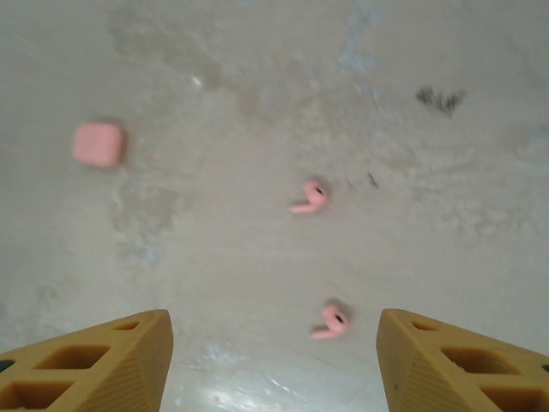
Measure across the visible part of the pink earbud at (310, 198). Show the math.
Real size ~ 2.9 cm
Opposite edges: (296, 213), (322, 187)
Size in the image = sqrt((322 - 296)**2 + (213 - 187)**2) = 37 px
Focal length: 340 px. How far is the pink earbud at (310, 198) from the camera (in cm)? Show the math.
Depth = focal length * real size / size in the image = 340 * 2.9 / 37 = 26.6 cm
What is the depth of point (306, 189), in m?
0.264
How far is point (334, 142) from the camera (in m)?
0.268
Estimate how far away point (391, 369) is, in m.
0.085
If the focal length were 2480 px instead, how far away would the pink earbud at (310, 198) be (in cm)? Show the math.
Depth = focal length * real size / size in the image = 2480 * 2.9 / 37 = 194.4 cm
